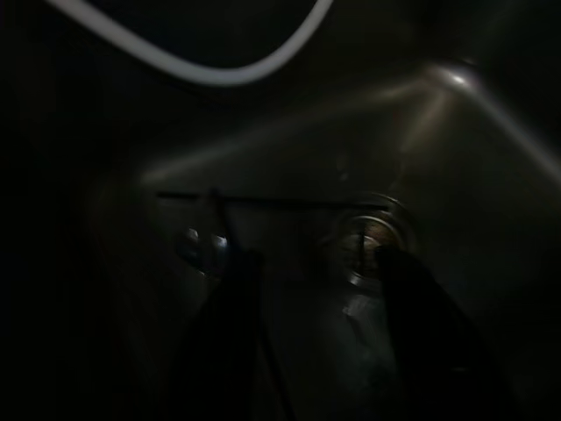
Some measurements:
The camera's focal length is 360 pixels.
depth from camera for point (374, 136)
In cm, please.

33.0

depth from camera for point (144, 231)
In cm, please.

27.2

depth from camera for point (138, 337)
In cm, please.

23.5

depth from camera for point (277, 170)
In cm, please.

28.3

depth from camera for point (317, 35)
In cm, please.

27.2

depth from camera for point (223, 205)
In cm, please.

26.7

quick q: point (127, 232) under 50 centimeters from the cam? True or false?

True

